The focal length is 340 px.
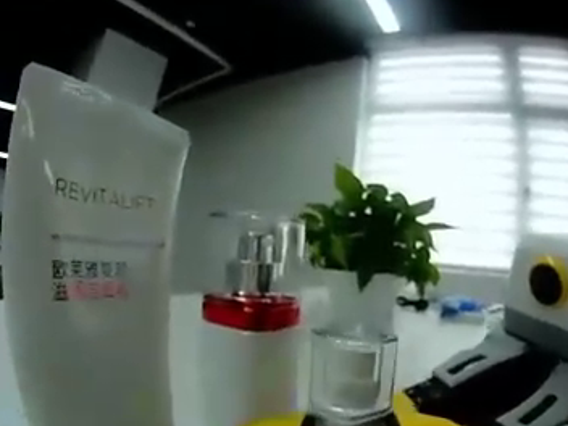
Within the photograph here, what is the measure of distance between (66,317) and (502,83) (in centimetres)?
268.3

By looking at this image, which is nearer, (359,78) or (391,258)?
(391,258)

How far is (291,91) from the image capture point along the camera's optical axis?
9.576ft

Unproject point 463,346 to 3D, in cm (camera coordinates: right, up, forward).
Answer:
(34.4, -25.4, 55.9)

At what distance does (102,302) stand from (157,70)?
313.7cm

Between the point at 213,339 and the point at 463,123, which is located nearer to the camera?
the point at 213,339

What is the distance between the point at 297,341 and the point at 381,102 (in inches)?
102.60

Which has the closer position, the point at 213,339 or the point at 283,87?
the point at 213,339

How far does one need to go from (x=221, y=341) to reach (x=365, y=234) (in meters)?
0.610

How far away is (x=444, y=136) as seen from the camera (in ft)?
7.122

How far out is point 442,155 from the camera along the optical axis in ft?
7.071

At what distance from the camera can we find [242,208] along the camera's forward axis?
9.663 feet

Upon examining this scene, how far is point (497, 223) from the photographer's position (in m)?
1.882

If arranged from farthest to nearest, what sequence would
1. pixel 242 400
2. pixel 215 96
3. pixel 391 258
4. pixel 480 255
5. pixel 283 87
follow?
1. pixel 215 96
2. pixel 283 87
3. pixel 480 255
4. pixel 391 258
5. pixel 242 400

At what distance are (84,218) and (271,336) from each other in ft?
0.299

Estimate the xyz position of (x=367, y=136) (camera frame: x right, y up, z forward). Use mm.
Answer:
(610, 589, 2498)

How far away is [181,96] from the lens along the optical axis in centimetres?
382.6

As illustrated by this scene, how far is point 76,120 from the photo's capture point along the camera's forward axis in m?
0.069

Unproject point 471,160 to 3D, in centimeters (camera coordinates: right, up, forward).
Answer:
(123.9, 38.7, 203.9)

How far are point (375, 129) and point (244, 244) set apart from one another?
2.503 m

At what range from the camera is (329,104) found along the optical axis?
8.791 ft

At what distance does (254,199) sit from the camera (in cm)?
290.0

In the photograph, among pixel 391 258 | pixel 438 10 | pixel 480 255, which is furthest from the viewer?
pixel 438 10
